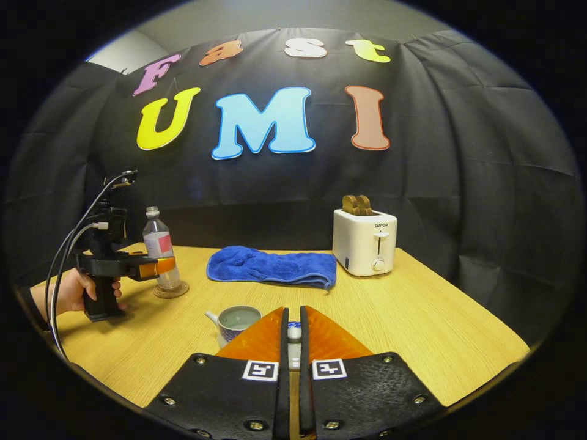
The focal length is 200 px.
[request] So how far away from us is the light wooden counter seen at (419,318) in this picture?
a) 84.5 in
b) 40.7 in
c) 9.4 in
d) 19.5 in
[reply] c
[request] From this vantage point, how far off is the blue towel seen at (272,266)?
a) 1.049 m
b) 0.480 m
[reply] b
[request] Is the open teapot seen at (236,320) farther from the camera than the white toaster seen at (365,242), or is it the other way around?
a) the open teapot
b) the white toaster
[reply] b
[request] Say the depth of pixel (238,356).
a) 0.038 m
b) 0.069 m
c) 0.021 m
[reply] b
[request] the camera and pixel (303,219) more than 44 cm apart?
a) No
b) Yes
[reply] b
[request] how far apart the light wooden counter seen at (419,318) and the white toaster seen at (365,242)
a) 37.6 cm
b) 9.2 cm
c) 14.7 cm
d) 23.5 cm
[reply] d
